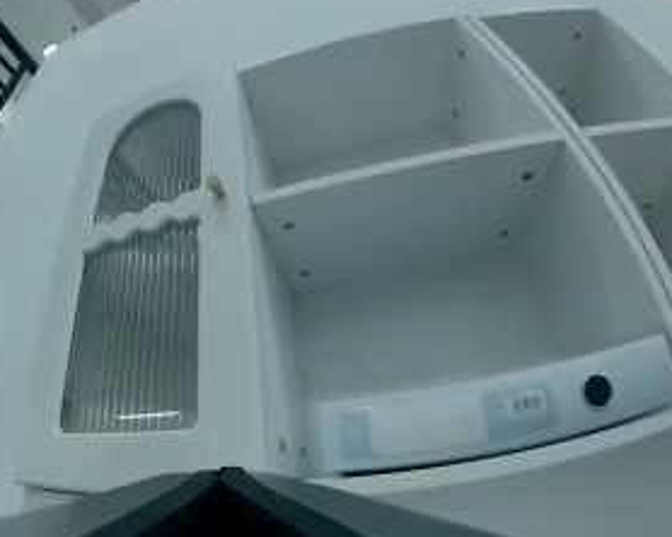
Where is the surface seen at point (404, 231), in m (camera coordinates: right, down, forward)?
(0.097, -0.052, 0.533)

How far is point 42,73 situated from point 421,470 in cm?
246.5

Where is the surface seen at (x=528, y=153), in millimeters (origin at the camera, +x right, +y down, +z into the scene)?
(237, -137, 442)

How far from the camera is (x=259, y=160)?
57.8 cm

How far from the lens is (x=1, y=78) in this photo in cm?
142.1

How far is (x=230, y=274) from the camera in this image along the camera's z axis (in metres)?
0.363

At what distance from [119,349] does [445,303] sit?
48.2 cm

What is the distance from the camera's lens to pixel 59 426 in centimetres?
29.4

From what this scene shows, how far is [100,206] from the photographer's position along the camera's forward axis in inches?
17.90

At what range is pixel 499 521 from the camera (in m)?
0.446

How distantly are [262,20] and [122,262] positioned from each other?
1.212m

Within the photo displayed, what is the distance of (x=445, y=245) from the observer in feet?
1.909

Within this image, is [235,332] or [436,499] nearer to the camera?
[235,332]

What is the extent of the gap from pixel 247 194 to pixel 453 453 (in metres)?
0.339

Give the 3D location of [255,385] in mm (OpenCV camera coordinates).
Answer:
(-67, 103, 304)

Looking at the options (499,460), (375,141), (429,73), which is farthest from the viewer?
(375,141)

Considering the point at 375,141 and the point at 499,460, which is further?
the point at 375,141

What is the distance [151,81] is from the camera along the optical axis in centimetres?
113.3

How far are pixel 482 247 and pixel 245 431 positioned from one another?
47.8 cm

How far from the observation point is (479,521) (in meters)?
0.449

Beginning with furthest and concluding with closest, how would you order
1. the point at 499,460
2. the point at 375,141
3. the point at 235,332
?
the point at 375,141 → the point at 235,332 → the point at 499,460

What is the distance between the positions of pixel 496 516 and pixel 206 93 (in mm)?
755

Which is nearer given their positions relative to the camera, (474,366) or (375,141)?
(474,366)
